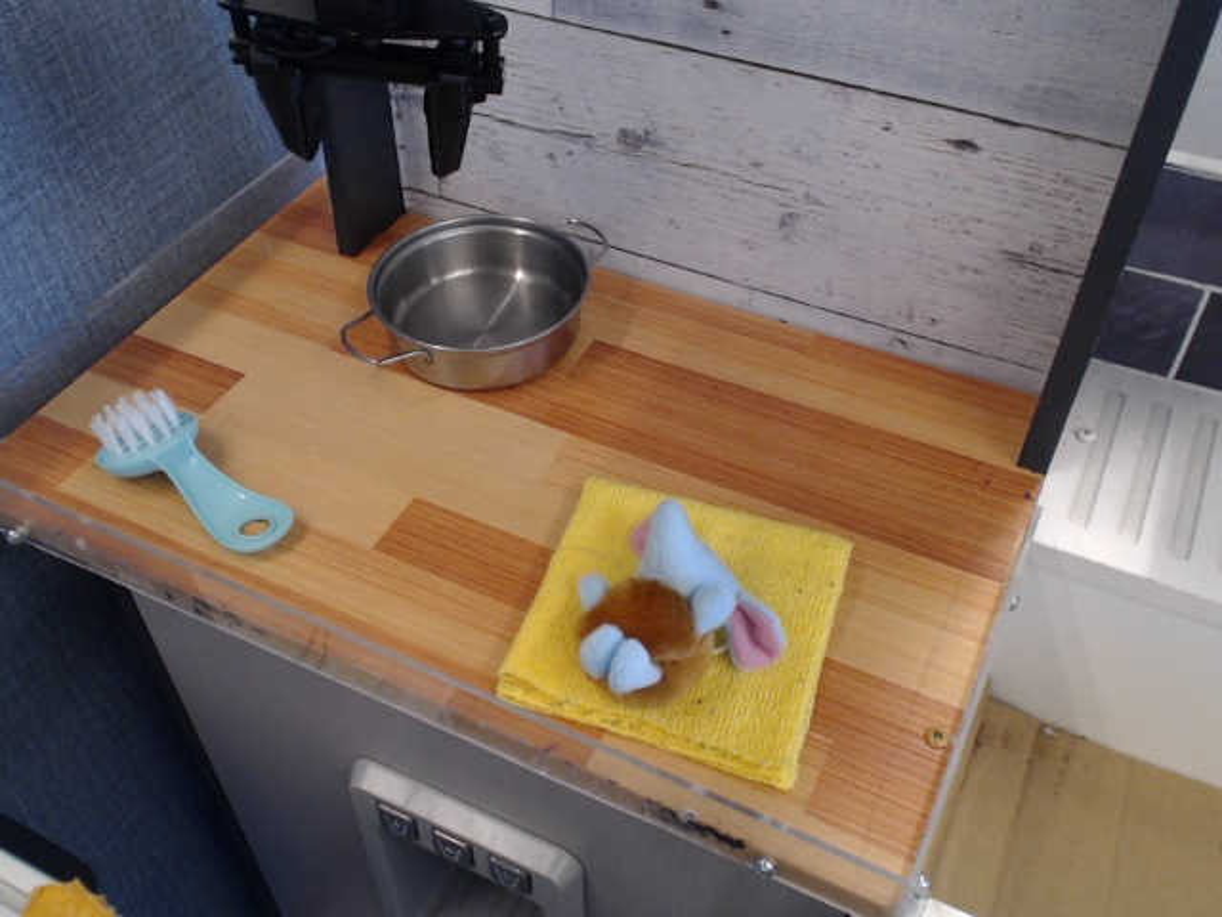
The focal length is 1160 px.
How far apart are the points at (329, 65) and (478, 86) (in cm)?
5.6
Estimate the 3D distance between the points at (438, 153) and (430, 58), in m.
0.037
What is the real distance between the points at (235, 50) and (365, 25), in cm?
5.6
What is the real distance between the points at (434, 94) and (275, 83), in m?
0.059
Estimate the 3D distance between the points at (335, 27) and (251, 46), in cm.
4.0
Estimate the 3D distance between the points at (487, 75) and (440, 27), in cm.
2.5
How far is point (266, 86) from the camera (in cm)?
43.2
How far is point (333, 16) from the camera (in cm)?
40.8
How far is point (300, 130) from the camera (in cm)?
45.0
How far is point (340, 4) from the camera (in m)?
0.404
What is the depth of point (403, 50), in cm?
43.5
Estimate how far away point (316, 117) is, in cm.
46.8
